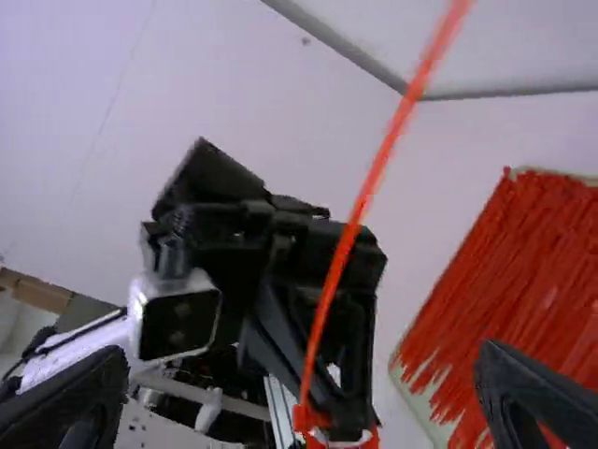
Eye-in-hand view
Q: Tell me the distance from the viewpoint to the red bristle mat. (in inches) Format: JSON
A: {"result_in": 17.4}
